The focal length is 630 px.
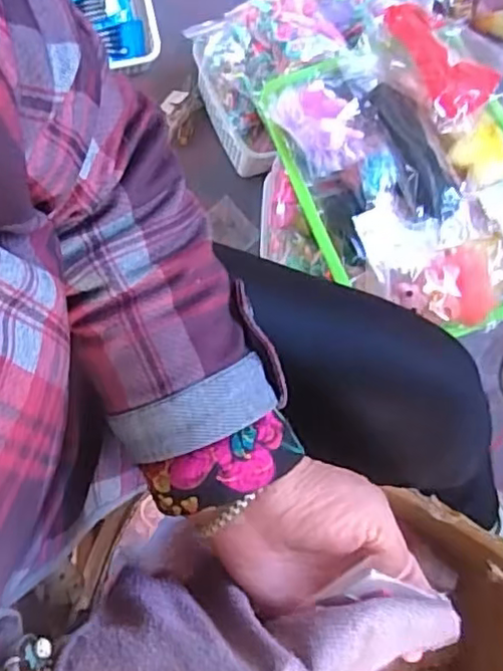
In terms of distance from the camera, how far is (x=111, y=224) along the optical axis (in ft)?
0.987

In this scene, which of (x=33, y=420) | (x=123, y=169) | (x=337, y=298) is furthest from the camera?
(x=337, y=298)

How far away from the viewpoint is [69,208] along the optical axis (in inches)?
11.43

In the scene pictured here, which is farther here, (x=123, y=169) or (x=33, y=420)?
(x=123, y=169)

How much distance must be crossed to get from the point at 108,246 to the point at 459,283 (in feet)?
1.423

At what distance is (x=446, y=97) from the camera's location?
659 mm

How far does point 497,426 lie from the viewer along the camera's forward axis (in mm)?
886

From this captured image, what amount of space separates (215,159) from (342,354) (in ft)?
1.684

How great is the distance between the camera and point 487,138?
27.30 inches

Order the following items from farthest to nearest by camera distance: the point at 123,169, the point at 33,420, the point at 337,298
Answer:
1. the point at 337,298
2. the point at 123,169
3. the point at 33,420

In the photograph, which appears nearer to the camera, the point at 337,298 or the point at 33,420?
the point at 33,420

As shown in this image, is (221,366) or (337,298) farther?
(337,298)

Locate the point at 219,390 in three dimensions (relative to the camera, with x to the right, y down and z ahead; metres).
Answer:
(-0.018, 0.026, 0.311)

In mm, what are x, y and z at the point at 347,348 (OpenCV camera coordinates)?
(62, 8, 450)

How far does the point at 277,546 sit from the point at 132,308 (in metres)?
0.141

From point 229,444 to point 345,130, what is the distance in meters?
0.444

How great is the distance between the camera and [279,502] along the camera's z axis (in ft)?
1.048

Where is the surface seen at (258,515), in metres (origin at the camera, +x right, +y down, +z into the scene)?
(0.001, 0.089, 0.322)

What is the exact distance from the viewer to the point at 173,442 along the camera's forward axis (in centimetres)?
31.2

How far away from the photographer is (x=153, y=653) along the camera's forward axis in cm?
28.0

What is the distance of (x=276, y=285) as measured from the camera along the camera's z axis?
0.459 m

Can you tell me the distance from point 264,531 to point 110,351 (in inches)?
4.67

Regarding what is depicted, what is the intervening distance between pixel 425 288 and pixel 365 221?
0.289 ft
